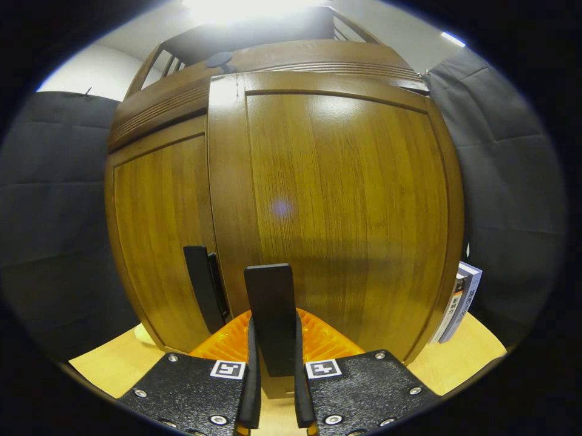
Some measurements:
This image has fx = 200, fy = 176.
What's the z-distance of the spot at pixel <239, 273> from the camera (m)?
0.161 metres
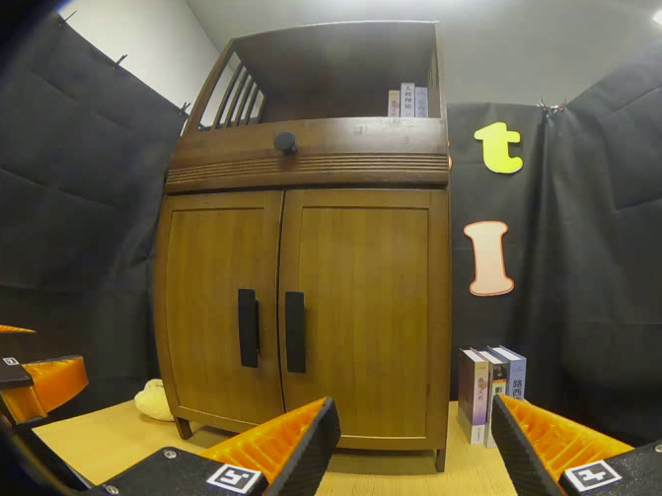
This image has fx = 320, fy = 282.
What's the z-distance of the spot at pixel <422, 101> from the camera (m)?
0.765 metres
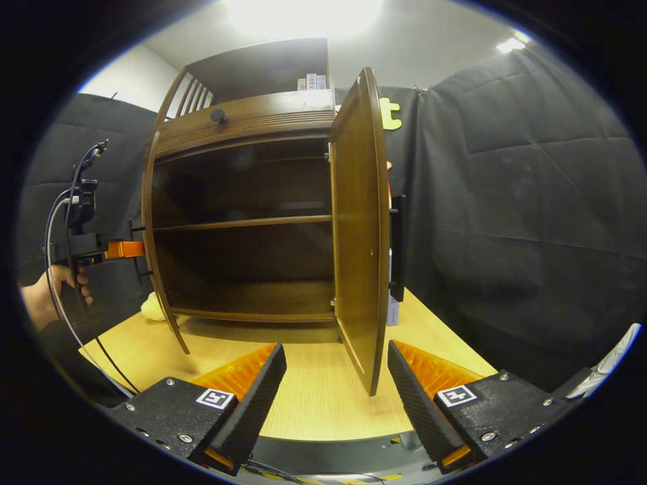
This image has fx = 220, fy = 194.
What's the z-distance of the spot at pixel <203, 114> from the camera (m)?
0.428 metres
